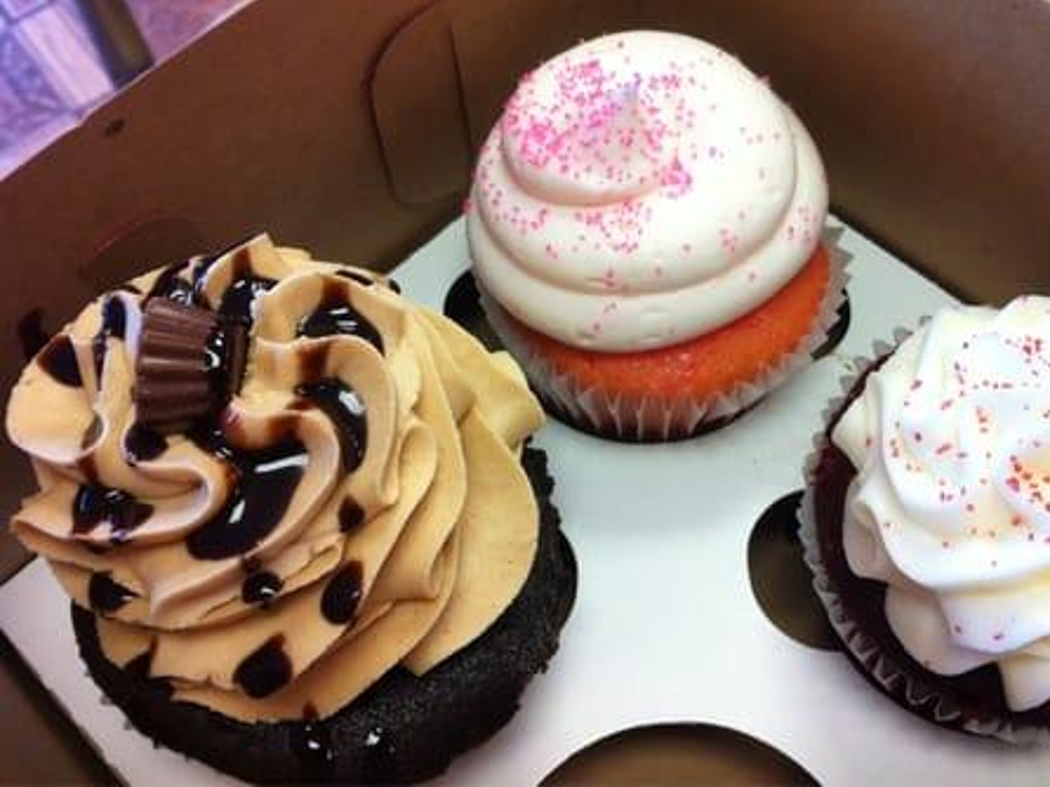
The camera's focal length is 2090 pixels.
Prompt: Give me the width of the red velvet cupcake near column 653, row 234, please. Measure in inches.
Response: My estimate is 2.7 inches.

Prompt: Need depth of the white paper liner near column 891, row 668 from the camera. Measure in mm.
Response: The camera is 349 millimeters from the white paper liner near column 891, row 668.

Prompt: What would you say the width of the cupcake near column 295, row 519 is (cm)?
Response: It measures about 7.9 centimeters.

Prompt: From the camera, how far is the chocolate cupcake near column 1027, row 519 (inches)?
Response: I'd say 12.7 inches.

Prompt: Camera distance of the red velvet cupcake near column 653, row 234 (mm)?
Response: Estimated at 354 millimeters.

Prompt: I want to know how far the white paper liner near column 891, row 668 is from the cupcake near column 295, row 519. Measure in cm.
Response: Around 10.4 centimeters.

